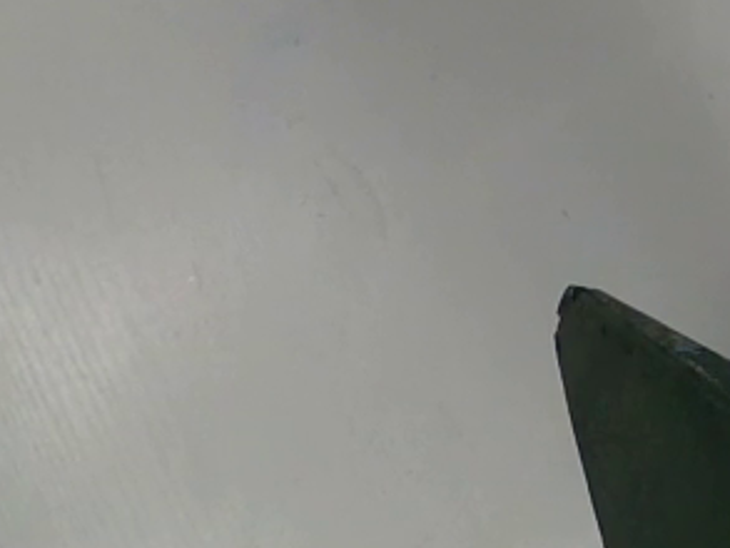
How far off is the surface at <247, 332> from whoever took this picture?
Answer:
about 39.6 centimeters
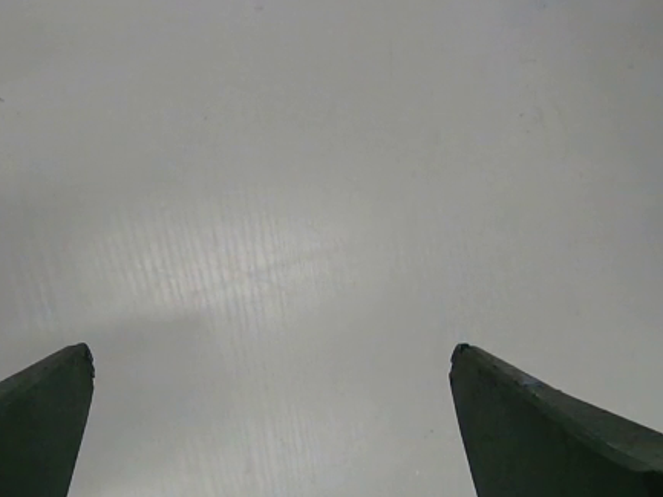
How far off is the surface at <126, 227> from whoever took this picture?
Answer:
about 27.8 centimeters
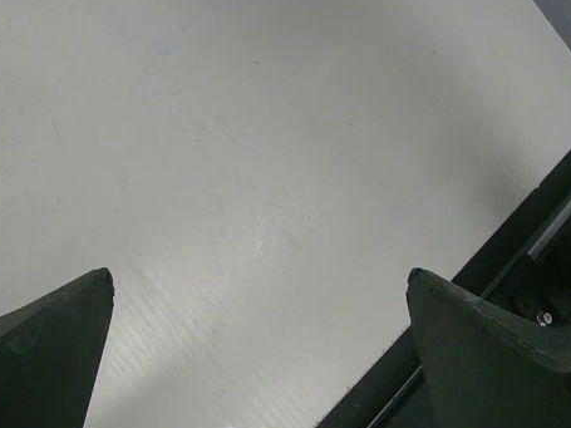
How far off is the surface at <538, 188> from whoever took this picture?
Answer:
about 54.3 centimeters
